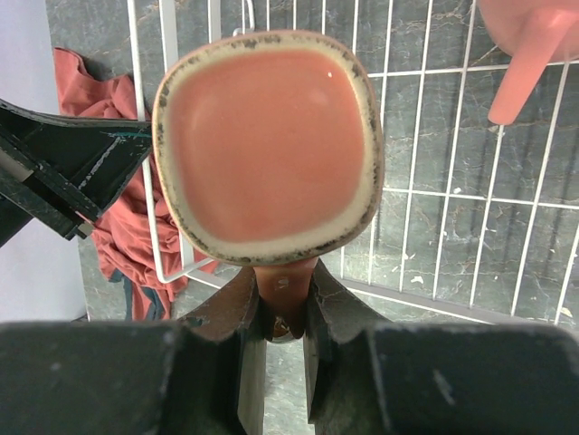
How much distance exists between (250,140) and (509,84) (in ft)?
0.517

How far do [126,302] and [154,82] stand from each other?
1.255 ft

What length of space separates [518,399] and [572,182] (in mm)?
288

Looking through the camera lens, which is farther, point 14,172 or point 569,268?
point 569,268

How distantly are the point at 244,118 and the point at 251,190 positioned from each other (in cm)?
1.4

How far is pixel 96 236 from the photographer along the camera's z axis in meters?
0.576

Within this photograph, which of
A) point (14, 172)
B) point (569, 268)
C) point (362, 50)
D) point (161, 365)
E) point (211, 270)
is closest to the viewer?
point (161, 365)

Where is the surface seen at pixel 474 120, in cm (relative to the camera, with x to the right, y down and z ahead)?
(14.3, -7.6, 27.1)

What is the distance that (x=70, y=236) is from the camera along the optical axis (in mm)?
209

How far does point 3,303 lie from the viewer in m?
0.644

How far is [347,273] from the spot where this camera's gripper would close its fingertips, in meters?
0.229

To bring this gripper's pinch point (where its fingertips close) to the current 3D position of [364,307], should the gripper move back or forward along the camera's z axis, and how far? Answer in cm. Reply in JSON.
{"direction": "back", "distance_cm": 6.3}

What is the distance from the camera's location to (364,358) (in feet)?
0.130

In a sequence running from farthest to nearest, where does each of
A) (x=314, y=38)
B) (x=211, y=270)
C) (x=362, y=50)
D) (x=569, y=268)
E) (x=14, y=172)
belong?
(x=211, y=270), (x=362, y=50), (x=569, y=268), (x=14, y=172), (x=314, y=38)

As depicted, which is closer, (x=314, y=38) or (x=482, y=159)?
(x=314, y=38)

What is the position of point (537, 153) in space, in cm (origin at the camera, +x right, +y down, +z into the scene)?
(18.2, -4.7, 25.5)

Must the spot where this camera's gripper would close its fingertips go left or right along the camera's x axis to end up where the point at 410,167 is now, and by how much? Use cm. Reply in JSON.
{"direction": "right", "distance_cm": 10.7}

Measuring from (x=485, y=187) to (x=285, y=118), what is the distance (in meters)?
0.266

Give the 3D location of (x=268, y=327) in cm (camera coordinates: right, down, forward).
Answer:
(-0.6, 3.3, 10.6)

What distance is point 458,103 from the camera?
274 millimetres

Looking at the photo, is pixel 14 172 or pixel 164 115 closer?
pixel 164 115

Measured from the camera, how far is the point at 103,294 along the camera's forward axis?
0.657m

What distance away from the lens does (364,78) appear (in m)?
0.065

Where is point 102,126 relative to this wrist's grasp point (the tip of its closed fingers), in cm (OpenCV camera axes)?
(-11.9, -7.6, 7.7)

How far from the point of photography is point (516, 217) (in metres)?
0.273

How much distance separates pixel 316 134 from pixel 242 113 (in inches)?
0.54

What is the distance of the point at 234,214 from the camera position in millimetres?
70
